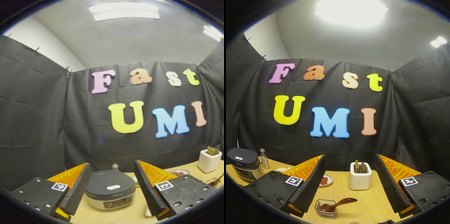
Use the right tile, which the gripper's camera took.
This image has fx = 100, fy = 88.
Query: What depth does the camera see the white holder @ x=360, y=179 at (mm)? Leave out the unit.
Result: 409
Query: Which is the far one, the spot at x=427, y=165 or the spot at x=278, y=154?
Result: spot at x=278, y=154
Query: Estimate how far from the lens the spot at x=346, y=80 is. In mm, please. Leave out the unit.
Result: 1105
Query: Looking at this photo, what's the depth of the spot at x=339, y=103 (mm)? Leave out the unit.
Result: 1018
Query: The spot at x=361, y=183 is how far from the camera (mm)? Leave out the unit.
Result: 402
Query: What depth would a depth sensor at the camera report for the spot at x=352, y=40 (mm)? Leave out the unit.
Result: 1623
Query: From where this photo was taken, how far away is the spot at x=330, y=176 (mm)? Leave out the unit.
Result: 589
